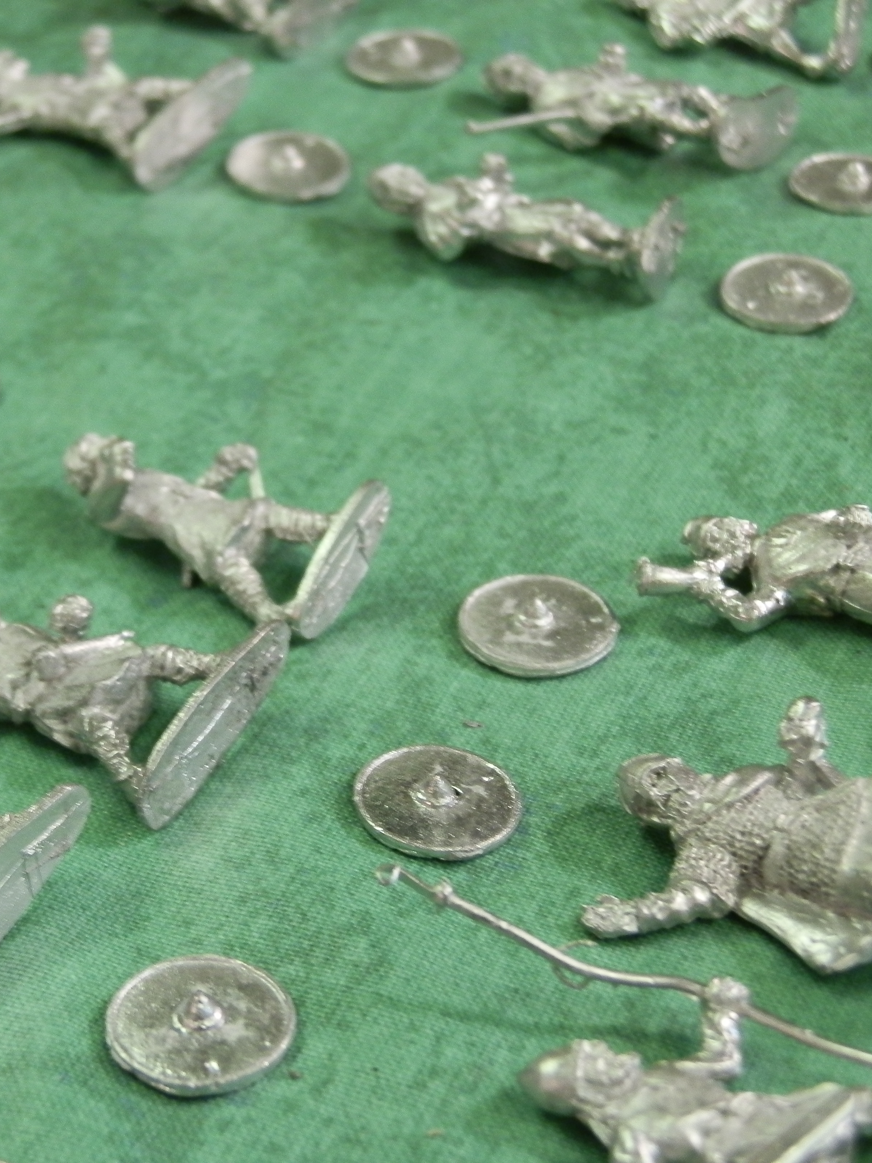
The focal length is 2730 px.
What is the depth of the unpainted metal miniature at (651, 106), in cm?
30.5
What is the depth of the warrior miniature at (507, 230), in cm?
28.3
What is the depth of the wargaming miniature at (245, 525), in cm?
24.0
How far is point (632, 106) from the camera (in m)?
0.30
